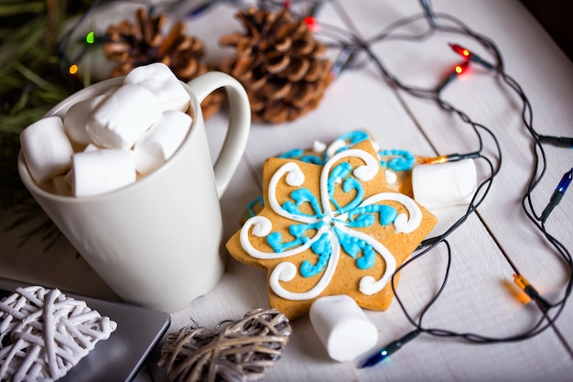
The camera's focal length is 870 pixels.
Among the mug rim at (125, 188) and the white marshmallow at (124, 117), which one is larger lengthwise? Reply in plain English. Judging true size, the larger of the mug rim at (125, 188) and the white marshmallow at (124, 117) is the mug rim.
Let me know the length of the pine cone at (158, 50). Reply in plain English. The physical length of the pine cone at (158, 50) comes to roughly 78 mm.
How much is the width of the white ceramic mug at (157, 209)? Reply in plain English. The width of the white ceramic mug at (157, 209) is 102 mm.
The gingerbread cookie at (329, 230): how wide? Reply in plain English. For the gingerbread cookie at (329, 230), the width is 97 mm.
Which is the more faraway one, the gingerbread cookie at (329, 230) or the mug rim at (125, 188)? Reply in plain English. Given the gingerbread cookie at (329, 230) and the mug rim at (125, 188), the farther one from the lens is the gingerbread cookie.
